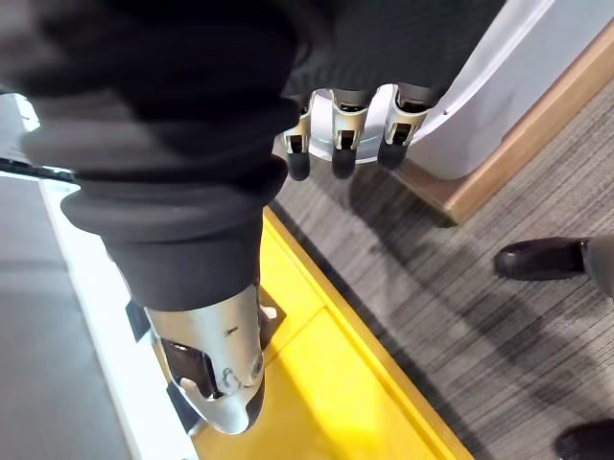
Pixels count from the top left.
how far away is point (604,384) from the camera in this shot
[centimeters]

Somewhere near 44.9 centimeters.

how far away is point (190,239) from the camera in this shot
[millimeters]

That's 52 millimeters.

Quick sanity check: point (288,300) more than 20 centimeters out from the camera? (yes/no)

Yes

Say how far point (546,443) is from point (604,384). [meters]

roughly 0.136 meters

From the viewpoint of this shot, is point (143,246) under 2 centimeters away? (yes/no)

No

